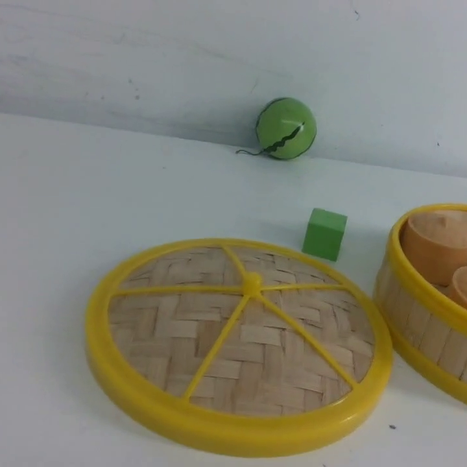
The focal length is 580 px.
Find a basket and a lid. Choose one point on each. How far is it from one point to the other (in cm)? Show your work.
Basket: at (426, 322), depth ~ 42.9 cm
Lid: at (239, 340), depth ~ 38.7 cm
Difference across the image ~ 13.4 cm
Depth difference = 42.9 - 38.7 = 4.2 cm
Distance = sqrt(difference across the image**2 + depth difference**2) = sqrt(13.4**2 + 4.2**2) = 14.0 cm
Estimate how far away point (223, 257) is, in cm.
46.8
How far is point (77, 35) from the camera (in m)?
0.697
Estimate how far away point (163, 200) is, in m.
0.596
